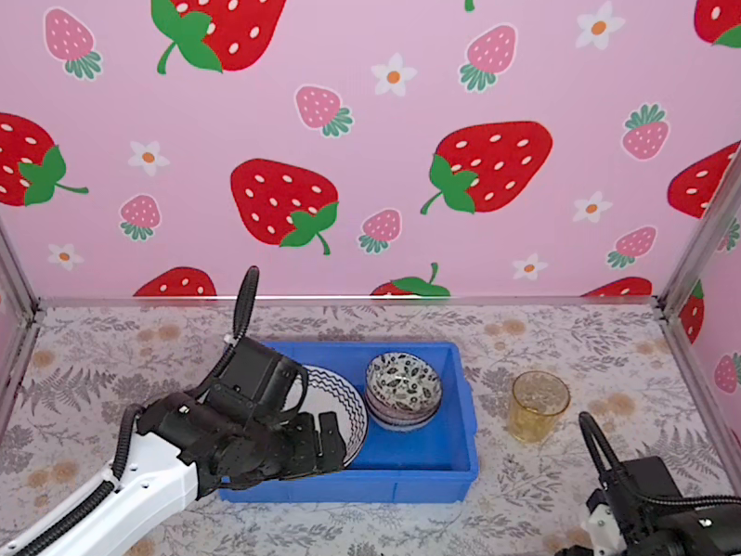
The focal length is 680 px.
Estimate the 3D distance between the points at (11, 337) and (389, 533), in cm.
78.6
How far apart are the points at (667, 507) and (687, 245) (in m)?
0.717
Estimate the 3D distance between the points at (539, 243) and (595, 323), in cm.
17.8
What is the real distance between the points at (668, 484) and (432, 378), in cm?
41.8
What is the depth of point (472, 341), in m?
1.191
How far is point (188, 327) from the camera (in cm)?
121.1
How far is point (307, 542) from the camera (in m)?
0.944
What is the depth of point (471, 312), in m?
1.232
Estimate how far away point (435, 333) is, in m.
1.198
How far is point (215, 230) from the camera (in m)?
1.166
